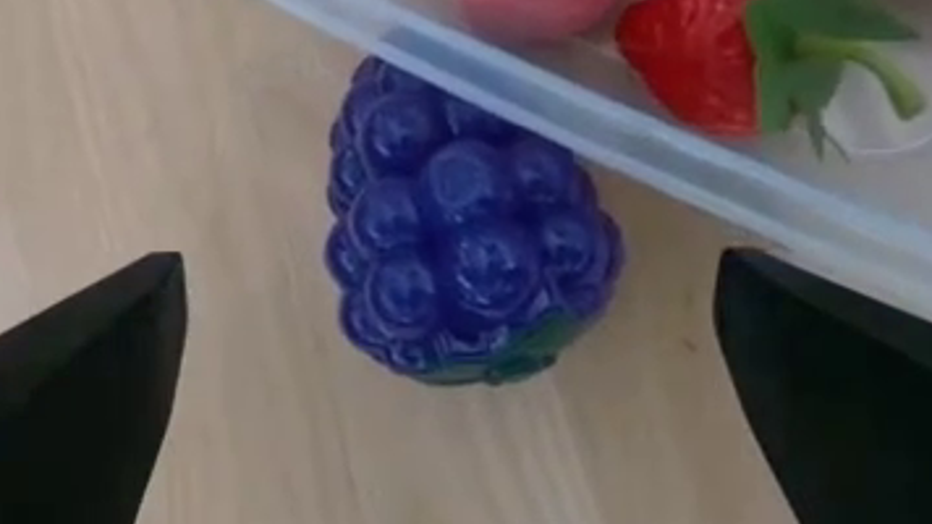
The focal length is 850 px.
Is there more horizontal room between the green stem at 815,45 and the right edge of the photo than between it and the left edge? Answer: No
If the green stem at 815,45 were pushed a little toward the left edge of the frame, would it get farther from the centre? Answer: No
